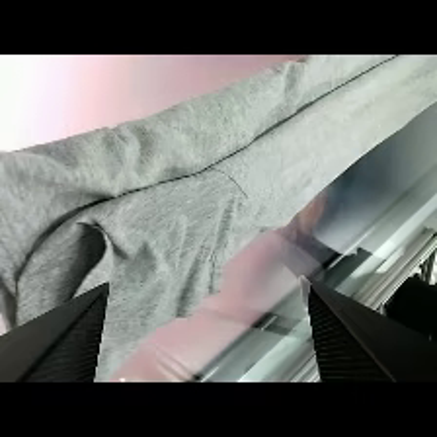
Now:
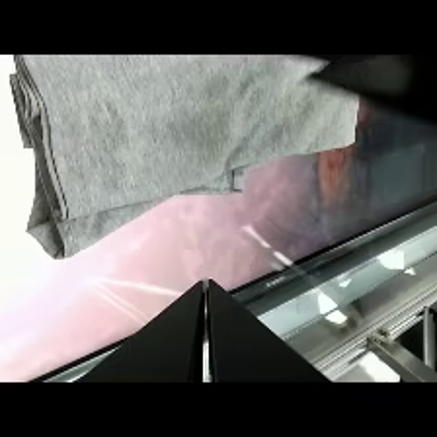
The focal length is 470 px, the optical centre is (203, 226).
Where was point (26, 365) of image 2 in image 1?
out of view
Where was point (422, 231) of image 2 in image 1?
[383, 241]
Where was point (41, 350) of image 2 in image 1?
out of view
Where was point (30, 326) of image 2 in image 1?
out of view
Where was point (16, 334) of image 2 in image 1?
out of view
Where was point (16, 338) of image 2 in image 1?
out of view
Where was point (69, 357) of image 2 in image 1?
out of view
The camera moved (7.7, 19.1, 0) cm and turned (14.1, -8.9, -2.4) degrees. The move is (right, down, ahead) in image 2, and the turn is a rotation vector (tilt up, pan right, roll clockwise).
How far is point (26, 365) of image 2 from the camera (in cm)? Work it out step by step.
Same point in image 1: out of view, so can't triangulate
Estimated depth ≈ 34.3 cm
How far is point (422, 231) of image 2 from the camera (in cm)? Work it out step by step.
Same point in image 1: (383, 241)
Lens distortion: small
With the camera's turn undone = (383, 241) rotated by (-14.1, 8.9, 2.4) degrees = (480, 377)
Disparity in y = 377 - 231 = 146 px
Pixels from centre = 377 - 226 = 151 px
Depth = (focal length * move down - pixels from centre * move ahead) / disparity = (470 * 19.1 - 151 * 0) / 146 = (8977 - 0) / 146 = 8977 / 146 = 61.5 cm
